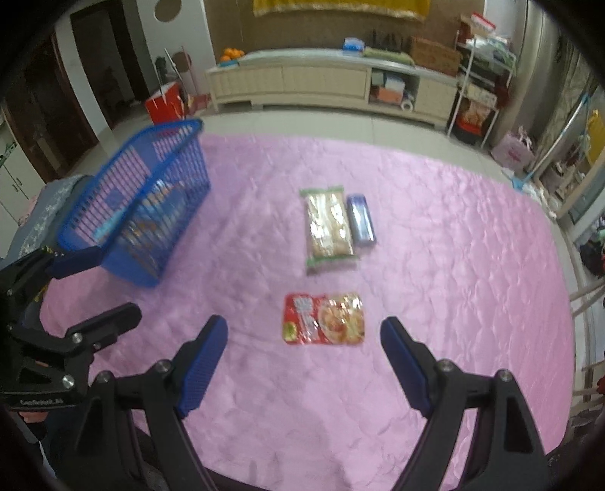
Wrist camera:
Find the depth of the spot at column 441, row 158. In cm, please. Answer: 109.6 cm from the camera.
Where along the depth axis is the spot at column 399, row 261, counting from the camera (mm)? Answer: Around 295 mm.
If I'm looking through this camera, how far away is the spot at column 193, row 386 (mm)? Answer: It's 70 mm away.
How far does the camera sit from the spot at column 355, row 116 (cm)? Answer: The spot at column 355, row 116 sits about 131.1 cm away.
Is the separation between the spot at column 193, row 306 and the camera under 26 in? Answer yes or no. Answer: Yes.
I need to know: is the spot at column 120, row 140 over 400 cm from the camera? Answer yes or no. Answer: No.
